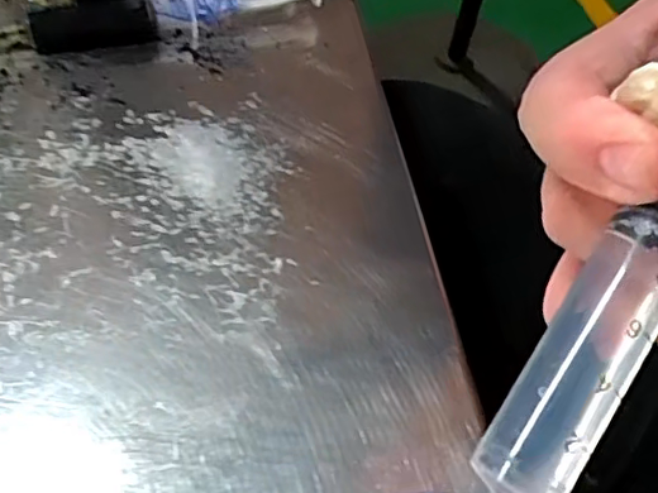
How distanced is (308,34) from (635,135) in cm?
28.6

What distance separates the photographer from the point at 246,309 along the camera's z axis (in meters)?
0.26

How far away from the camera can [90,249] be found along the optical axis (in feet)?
0.87

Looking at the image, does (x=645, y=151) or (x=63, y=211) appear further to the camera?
(x=63, y=211)

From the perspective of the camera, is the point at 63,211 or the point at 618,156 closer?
the point at 618,156

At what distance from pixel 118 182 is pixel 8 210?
4.4 centimetres

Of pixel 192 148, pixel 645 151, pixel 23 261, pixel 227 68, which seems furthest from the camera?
pixel 227 68

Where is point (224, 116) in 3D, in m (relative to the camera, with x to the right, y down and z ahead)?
(-0.048, -0.060, 0.319)

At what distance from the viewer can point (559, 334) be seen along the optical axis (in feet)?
0.45

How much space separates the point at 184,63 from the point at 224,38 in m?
0.03

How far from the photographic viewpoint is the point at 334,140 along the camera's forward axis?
31.7 centimetres

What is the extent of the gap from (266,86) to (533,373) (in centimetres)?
23.5

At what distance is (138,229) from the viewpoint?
0.27 m

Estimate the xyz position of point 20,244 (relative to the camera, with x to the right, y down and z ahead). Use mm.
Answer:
(-118, -1, 264)

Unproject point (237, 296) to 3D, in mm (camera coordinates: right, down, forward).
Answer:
(-34, 18, 260)

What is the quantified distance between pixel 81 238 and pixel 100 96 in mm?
84

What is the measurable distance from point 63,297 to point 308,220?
9.9 centimetres

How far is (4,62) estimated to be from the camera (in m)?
0.33

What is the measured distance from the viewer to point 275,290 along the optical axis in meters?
0.26

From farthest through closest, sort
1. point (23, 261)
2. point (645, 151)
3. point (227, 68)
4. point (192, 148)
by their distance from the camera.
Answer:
point (227, 68) > point (192, 148) > point (23, 261) > point (645, 151)

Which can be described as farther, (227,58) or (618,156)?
(227,58)

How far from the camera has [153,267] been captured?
0.27 m

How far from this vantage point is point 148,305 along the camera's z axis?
255 millimetres
